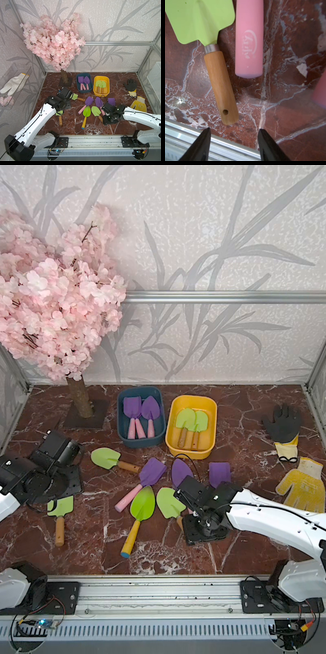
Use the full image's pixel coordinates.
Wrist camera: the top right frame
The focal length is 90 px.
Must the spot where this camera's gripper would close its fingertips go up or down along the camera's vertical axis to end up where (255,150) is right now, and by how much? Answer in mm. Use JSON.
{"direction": "down", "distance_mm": 69}

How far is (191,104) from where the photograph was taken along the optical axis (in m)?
0.145

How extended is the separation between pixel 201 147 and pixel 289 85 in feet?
0.370

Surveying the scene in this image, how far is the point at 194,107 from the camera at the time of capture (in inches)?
5.79

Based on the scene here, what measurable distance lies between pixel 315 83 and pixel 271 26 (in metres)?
0.080

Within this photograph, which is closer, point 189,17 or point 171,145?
point 189,17

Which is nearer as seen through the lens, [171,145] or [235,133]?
[235,133]

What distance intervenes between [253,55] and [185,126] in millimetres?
186

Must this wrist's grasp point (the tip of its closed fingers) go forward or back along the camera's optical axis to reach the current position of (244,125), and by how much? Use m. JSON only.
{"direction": "forward", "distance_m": 0.057}

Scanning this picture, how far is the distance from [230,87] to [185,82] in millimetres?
81

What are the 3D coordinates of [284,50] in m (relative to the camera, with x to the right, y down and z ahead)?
(0.043, -0.031, 0.107)

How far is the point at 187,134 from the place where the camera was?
0.569 feet

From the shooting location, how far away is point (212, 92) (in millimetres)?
134

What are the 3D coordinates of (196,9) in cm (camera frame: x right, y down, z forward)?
(-5.3, -7.2, 9.3)

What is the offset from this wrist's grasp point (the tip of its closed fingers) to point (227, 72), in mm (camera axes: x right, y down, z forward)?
(-10, -60, 9)

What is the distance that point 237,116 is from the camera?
0.107m

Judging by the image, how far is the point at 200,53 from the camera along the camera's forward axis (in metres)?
0.114

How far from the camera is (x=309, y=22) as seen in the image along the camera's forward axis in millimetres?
97

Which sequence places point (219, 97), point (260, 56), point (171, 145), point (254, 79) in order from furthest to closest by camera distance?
point (171, 145) > point (254, 79) > point (219, 97) > point (260, 56)

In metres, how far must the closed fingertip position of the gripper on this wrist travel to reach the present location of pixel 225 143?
0.102

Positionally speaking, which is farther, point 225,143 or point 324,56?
point 225,143

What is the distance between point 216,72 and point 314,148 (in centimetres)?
18.2

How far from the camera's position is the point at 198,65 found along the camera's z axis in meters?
0.120

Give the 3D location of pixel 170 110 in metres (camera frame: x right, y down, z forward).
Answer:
(-0.143, 0.053, 0.155)

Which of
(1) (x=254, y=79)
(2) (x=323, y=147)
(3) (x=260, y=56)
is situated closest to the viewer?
(3) (x=260, y=56)

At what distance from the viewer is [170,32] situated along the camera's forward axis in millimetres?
107

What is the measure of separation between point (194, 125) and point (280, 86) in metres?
0.164
